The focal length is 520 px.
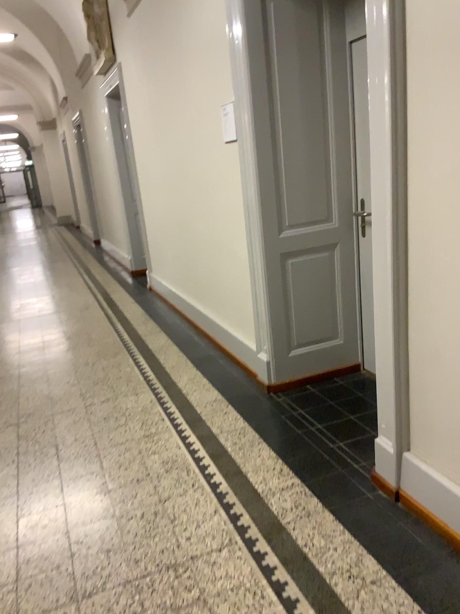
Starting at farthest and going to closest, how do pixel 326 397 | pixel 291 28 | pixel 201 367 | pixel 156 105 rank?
pixel 156 105
pixel 201 367
pixel 326 397
pixel 291 28

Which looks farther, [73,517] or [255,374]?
[255,374]

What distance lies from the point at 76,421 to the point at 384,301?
6.67 ft

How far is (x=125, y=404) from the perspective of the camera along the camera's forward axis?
3.32 meters

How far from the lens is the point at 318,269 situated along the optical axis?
3.20 m

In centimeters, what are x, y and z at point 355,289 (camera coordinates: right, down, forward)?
(81, -12, 339)

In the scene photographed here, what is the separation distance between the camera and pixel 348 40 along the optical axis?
113 inches

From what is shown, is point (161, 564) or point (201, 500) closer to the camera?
point (161, 564)

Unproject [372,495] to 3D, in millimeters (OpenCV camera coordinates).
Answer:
(597, 787, 2192)

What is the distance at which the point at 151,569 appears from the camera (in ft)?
6.31

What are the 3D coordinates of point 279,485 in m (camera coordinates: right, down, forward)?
(0.22, 0.79, 2.33)

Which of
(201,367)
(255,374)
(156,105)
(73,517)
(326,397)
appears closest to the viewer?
(73,517)

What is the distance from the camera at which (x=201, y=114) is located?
3.59 m

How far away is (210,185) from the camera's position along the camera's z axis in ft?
12.1

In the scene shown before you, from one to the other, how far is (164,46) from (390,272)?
10.3 feet

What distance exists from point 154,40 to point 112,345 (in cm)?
261

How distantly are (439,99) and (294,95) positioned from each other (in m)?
1.42

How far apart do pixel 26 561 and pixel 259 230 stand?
6.43ft

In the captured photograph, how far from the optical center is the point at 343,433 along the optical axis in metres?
2.70

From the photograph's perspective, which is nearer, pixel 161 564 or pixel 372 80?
pixel 372 80

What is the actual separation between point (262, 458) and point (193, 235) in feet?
7.39

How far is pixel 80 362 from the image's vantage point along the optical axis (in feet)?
13.6

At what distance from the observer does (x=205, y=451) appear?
8.76 ft
